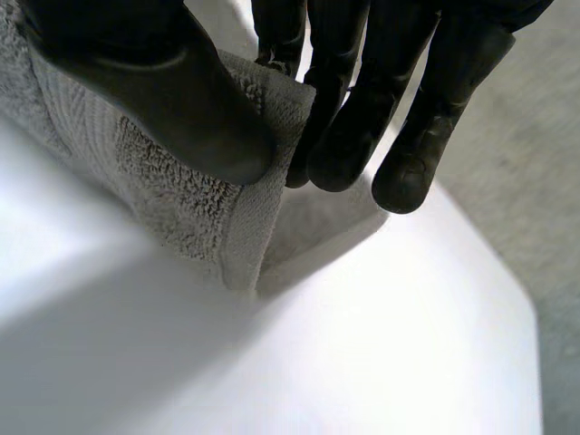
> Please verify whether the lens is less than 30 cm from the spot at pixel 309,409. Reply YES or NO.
YES
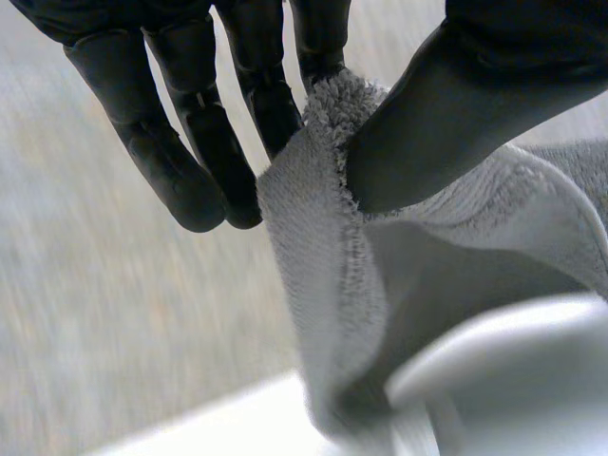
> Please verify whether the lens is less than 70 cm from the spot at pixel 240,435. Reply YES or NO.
YES
